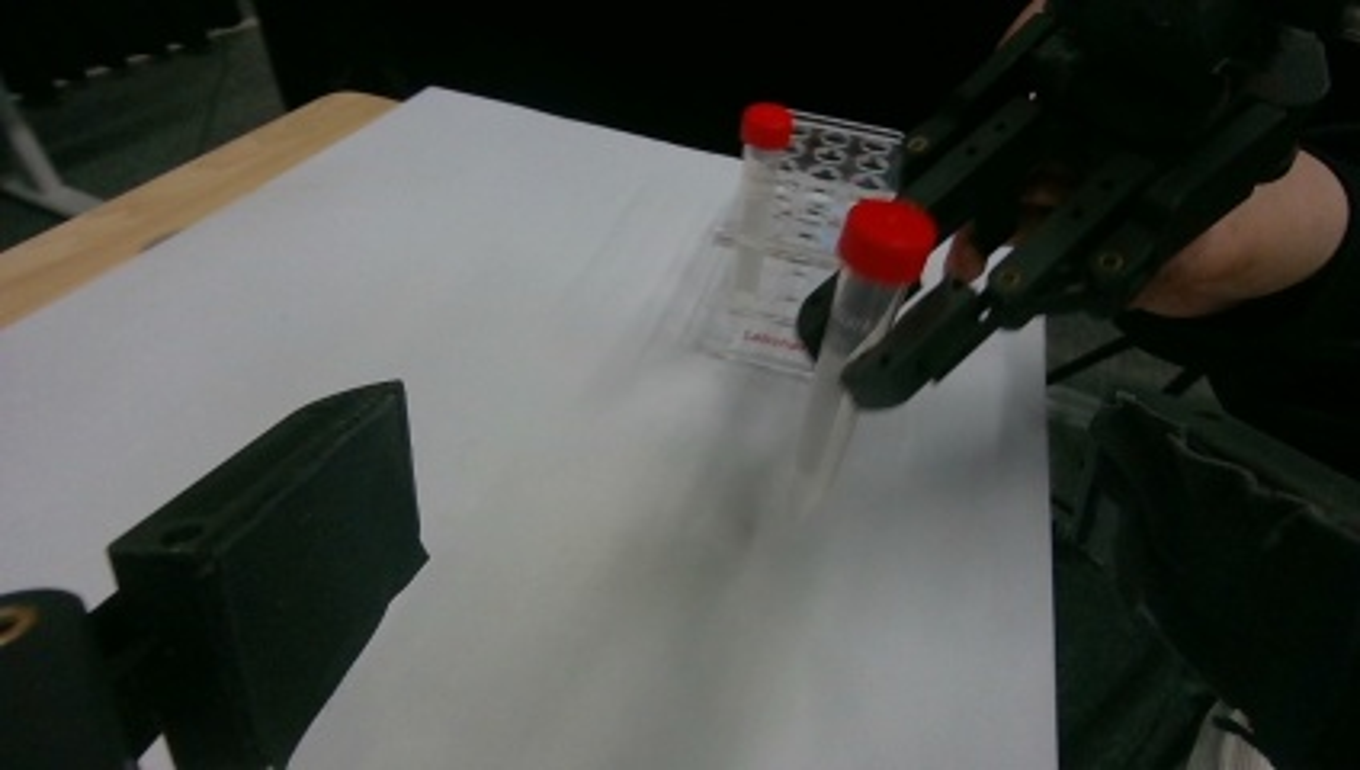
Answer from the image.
Measured from the camera, what are the coordinates of the red-capped test tube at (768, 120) along x right, y down, z forward? Please use millimetres.
(37, -112, 293)

